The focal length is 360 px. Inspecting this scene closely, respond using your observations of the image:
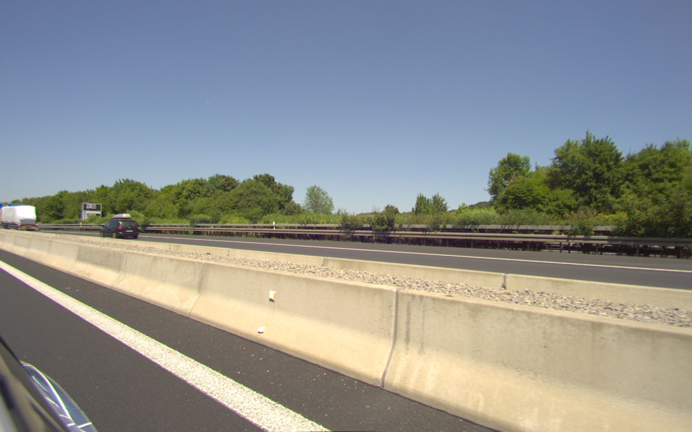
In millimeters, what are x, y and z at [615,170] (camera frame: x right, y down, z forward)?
(26884, -4178, 35229)

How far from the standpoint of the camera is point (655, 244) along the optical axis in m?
13.7

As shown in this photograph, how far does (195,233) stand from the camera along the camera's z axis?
1481 inches

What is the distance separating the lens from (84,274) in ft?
29.5

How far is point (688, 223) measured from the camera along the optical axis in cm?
1299

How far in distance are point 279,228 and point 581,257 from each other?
20775 millimetres

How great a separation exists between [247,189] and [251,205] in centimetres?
553

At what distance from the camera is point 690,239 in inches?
513

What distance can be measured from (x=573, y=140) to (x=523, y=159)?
9.18 metres

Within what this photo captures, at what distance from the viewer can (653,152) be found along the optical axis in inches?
1359

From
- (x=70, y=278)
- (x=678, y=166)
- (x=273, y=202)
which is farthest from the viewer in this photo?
(x=273, y=202)

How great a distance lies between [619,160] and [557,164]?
215 inches

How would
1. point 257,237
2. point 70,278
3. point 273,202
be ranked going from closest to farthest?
point 70,278
point 257,237
point 273,202

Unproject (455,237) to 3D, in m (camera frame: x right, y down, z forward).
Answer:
(6.02, 1.16, 18.84)

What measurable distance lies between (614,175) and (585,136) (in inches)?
220

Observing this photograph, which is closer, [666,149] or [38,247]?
[38,247]

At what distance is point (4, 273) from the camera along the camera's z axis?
1029cm

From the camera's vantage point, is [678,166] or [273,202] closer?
[678,166]

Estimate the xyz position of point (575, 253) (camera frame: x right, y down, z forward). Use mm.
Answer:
(10028, 1599, 15386)

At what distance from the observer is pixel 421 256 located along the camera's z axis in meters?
14.8

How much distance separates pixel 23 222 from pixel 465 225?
66.5 meters

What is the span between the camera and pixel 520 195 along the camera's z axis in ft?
127

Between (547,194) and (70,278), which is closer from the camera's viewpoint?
(70,278)
